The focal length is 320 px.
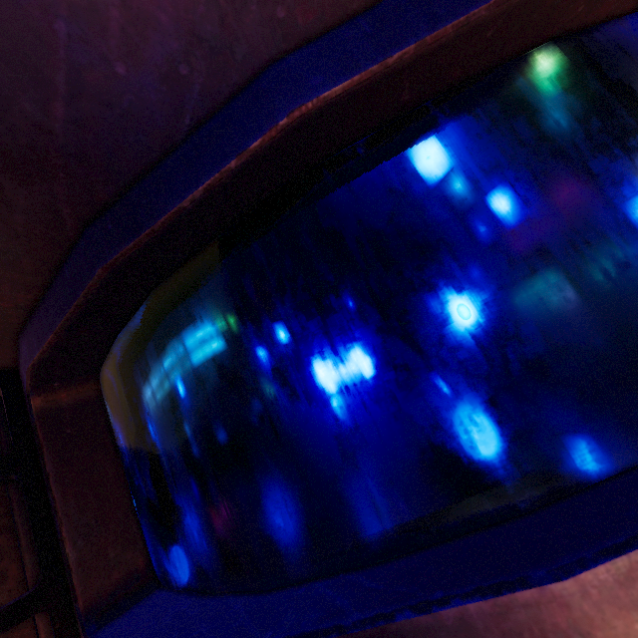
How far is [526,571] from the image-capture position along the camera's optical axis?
54 centimetres

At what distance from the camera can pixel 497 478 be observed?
0.72 meters

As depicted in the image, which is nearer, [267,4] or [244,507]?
[267,4]

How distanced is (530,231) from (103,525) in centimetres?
196

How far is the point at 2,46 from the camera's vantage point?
615 millimetres

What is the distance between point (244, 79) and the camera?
79cm

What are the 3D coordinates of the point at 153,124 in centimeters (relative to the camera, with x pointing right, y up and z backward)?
(-42, 49, -80)

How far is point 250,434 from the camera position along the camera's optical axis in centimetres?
95

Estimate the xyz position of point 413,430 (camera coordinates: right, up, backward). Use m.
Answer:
(0.23, -0.27, -0.79)

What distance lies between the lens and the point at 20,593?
5.40 feet

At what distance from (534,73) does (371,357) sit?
0.91m

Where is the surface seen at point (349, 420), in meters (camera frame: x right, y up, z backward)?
(0.08, -0.27, -0.84)

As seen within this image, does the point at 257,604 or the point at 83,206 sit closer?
the point at 257,604

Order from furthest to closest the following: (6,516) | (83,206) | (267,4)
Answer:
(6,516), (83,206), (267,4)

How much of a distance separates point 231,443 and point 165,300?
0.54m

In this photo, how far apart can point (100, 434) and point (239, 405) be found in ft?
3.42

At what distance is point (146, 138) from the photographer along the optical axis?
32.5 inches

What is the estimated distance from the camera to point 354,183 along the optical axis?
90cm

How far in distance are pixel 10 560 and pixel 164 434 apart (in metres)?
1.44

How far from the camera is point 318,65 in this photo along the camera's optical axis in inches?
29.8

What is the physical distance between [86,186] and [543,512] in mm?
1369

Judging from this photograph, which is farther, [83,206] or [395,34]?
[83,206]

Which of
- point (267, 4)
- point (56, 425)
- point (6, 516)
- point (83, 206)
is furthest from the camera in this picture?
point (6, 516)
